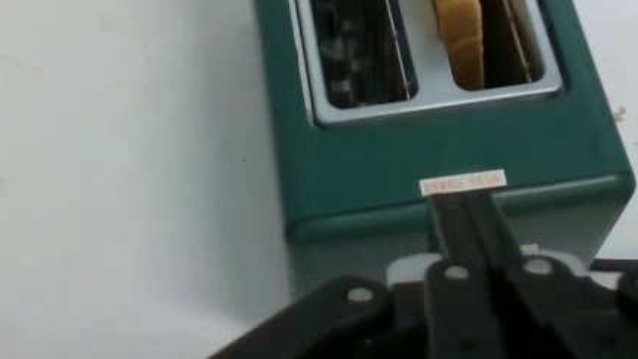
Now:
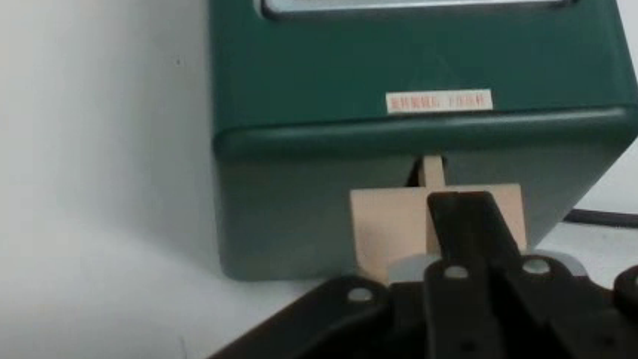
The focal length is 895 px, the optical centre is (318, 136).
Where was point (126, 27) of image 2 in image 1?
[198, 134]
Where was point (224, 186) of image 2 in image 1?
[296, 265]
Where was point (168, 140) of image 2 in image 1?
[241, 228]
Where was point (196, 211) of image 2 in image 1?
[271, 288]
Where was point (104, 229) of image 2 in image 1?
[194, 310]
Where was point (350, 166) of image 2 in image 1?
[397, 241]
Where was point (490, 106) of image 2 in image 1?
[504, 182]
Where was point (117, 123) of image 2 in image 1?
[198, 218]
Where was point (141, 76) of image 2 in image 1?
[214, 175]
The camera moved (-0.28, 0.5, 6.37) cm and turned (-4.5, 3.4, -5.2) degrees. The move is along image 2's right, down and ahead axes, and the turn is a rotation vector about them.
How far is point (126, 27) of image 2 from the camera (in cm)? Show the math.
In image 1: (198, 134)
Lens distortion: small
Corrected for the turn = (198, 134) rotated by (4.5, -3.4, 5.2) degrees = (147, 50)
Parallax in y = 50 - 27 = 23 px
Pixels from centre = 50 - 136 = -86 px
Depth = (focal length * move down - pixels from centre * move ahead) / parallax = (895 * 0.5 - (-86) * 6.37) / 23 = (447.5 - (-547.82)) / 23 = 995.32 / 23 = 43.3 cm
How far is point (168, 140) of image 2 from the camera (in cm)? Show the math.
In image 1: (241, 228)
Lens distortion: small
Corrected for the turn = (241, 228) rotated by (4.5, -3.4, 5.2) degrees = (183, 148)
Parallax in x = 183 - 168 = 15 px
Pixels from centre = 183 - 318 = -135 px
Depth = (focal length * move right - pixels from centre * move ahead) / parallax = (895 * (-0.28) - (-135) * 6.37) / 15 = (-250.6 - (-859.95)) / 15 = 609.35 / 15 = 40.6 cm
